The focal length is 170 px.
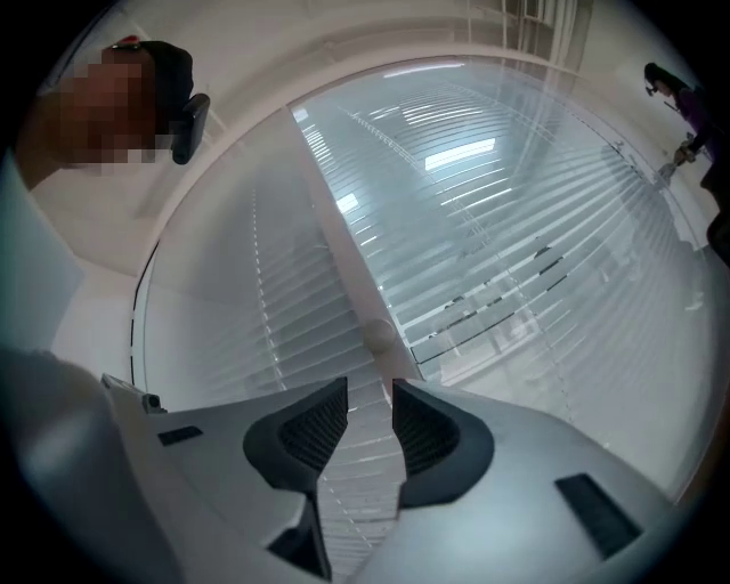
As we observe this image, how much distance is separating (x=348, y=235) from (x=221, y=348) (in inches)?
11.97

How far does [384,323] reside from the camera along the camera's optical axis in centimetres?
16.4

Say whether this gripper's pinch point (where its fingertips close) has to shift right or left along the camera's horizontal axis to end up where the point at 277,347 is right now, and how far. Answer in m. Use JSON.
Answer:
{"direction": "left", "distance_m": 0.118}

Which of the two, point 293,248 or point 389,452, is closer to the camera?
point 389,452

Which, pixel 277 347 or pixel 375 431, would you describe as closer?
pixel 375 431

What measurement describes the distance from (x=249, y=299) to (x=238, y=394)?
0.530 feet

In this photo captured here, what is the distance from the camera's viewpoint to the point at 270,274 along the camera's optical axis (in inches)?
9.87

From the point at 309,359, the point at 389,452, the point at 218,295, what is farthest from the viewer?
the point at 218,295

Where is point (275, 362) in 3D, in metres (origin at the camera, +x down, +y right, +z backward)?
(0.096, -0.129, -0.215)

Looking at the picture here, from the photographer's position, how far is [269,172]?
0.34 m

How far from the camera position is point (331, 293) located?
20.8 cm

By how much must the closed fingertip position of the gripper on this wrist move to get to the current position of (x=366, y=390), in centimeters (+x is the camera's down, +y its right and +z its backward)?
(4.9, 0.6, -6.0)

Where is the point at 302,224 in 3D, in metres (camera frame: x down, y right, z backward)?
(-0.109, -0.103, -0.252)

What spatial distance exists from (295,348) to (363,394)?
10.3 centimetres

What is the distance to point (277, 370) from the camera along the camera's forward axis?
21.1cm

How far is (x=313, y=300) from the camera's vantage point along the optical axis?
0.21 metres

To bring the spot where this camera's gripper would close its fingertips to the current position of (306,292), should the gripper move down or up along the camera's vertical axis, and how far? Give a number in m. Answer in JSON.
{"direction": "up", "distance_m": 0.054}

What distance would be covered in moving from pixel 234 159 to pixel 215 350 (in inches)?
29.18

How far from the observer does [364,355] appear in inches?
6.99

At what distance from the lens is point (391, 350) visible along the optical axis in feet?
0.51

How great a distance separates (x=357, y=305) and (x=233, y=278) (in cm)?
27.0

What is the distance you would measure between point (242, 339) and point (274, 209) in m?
0.24

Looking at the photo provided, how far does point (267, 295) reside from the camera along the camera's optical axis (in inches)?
9.57

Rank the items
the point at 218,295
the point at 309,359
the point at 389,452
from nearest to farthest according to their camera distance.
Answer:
the point at 389,452
the point at 309,359
the point at 218,295

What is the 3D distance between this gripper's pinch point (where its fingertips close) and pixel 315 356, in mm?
109

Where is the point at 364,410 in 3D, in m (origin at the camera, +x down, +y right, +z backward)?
(0.124, -0.004, -0.163)

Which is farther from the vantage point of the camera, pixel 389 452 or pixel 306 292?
pixel 306 292
